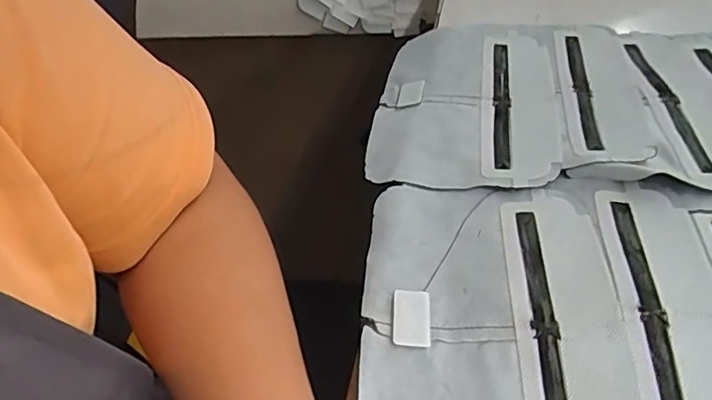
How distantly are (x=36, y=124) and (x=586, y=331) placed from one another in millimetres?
254

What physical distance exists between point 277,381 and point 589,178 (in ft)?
0.761

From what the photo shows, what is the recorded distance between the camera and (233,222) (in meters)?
0.294

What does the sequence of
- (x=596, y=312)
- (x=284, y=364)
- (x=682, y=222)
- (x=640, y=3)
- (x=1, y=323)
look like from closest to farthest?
1. (x=1, y=323)
2. (x=284, y=364)
3. (x=596, y=312)
4. (x=682, y=222)
5. (x=640, y=3)

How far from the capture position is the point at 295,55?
0.736 m

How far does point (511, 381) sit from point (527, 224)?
102mm

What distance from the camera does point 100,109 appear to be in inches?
8.61

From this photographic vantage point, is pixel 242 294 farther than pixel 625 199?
No

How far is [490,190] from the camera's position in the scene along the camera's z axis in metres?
0.352

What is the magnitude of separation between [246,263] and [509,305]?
0.445ft

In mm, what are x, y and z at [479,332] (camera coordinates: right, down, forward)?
(63, 67, 286)

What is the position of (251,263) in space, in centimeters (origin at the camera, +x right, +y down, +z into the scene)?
(-5.2, 3.1, 27.9)

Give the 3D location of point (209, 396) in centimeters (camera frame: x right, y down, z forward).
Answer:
(-5.7, 7.7, 22.1)

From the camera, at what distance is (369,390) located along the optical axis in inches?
10.59

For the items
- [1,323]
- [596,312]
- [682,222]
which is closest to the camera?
[1,323]

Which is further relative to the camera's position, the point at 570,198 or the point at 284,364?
the point at 570,198

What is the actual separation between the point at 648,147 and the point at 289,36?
0.485 m

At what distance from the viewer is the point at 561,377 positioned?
0.267 meters

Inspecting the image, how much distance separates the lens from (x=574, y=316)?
0.928 ft

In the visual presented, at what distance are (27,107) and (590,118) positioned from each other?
0.344 meters

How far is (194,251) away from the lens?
0.272 metres

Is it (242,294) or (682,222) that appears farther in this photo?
(682,222)

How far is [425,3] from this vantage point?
2.137 ft
